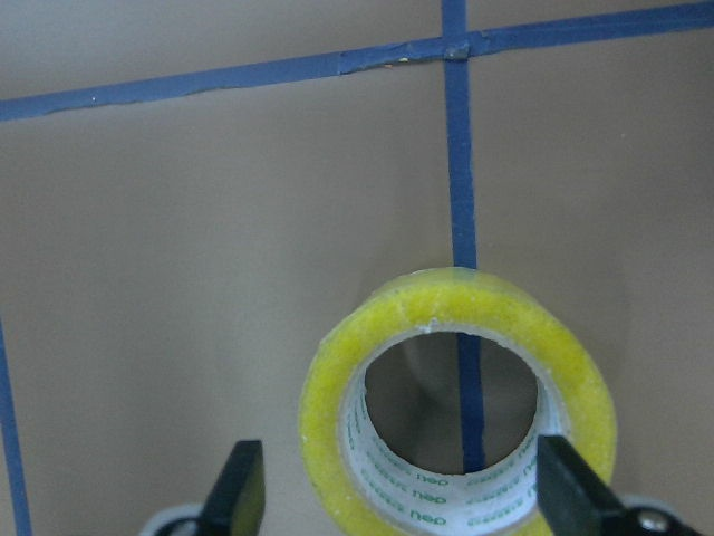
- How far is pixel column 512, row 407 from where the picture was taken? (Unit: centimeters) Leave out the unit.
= 22.7
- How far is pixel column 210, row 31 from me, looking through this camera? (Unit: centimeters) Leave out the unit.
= 23.2
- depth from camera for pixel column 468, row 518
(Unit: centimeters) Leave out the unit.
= 20.1
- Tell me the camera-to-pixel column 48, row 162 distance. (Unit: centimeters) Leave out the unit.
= 25.2
